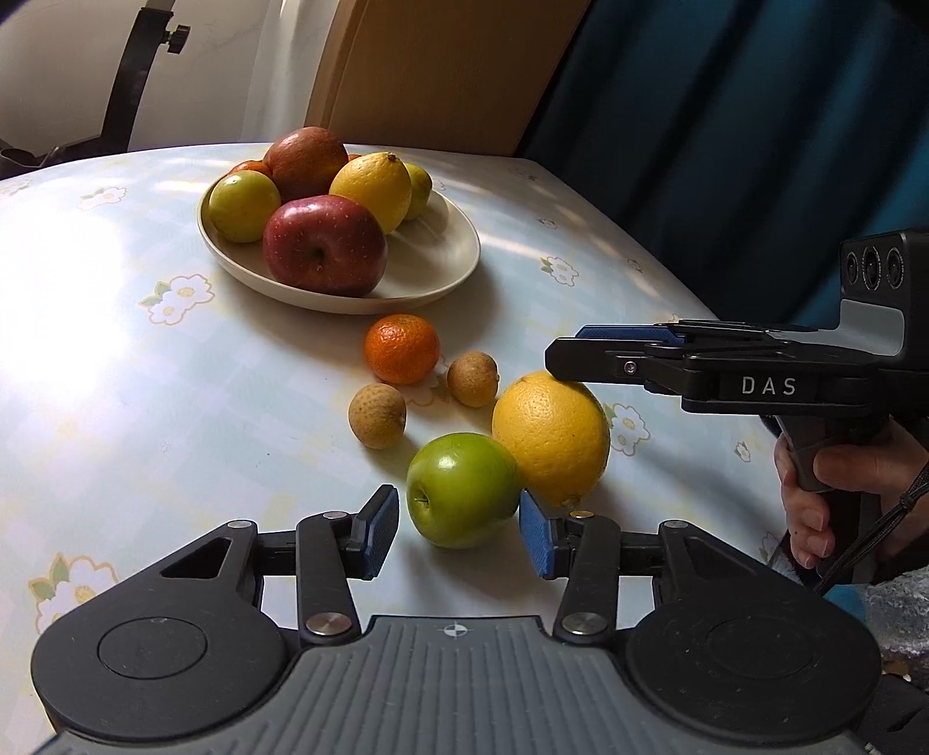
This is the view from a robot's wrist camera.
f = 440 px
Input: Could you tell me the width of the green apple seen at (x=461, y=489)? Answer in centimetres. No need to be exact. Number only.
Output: 4
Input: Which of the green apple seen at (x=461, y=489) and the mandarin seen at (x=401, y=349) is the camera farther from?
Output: mandarin
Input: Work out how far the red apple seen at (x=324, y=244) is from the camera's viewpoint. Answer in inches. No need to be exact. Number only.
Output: 8
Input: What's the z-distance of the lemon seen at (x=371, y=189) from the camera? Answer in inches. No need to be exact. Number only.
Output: 10
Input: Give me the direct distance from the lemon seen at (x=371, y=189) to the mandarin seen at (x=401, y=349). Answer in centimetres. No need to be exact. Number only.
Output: 12
